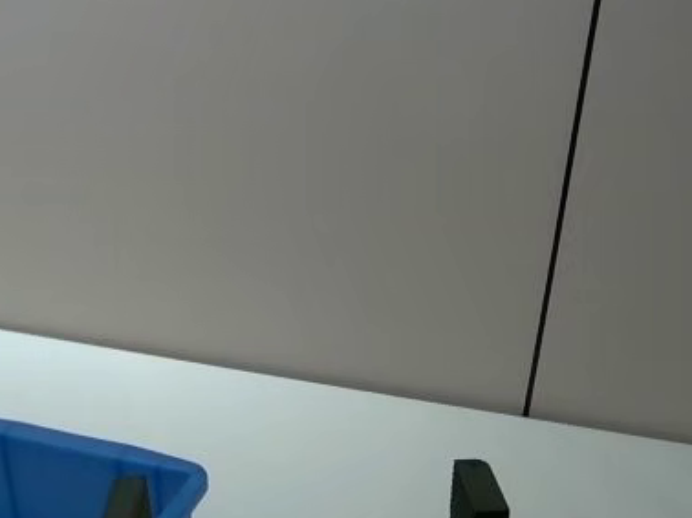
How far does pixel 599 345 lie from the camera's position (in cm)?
55.0

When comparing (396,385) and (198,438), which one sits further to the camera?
(396,385)

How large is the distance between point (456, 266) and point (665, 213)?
0.14 m

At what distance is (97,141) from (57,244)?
0.345ft

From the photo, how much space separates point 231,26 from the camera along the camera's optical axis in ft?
1.76

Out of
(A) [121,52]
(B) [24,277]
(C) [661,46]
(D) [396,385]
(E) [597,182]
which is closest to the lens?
(C) [661,46]

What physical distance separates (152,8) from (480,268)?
31.5 cm

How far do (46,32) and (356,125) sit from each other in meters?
0.26

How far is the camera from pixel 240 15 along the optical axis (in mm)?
533

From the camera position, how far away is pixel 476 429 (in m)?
0.55

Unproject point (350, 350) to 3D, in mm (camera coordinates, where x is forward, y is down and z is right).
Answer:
(597, 76, 3)

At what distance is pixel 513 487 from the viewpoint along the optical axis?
487mm

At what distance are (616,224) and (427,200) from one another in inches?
5.16

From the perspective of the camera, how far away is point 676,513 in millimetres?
471

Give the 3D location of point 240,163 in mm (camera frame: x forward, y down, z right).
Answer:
(566, -74, -83)

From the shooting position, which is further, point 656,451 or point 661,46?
point 656,451

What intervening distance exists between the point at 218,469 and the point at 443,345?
0.20 meters

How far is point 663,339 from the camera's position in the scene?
53.8 centimetres

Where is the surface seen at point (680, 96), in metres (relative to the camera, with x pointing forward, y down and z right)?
(0.487, -0.104, 0.212)

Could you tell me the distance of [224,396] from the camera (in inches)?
22.57

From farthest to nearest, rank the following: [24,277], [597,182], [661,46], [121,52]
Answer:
[24,277] → [121,52] → [597,182] → [661,46]

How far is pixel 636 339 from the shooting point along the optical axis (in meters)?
0.54

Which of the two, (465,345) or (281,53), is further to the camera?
(465,345)
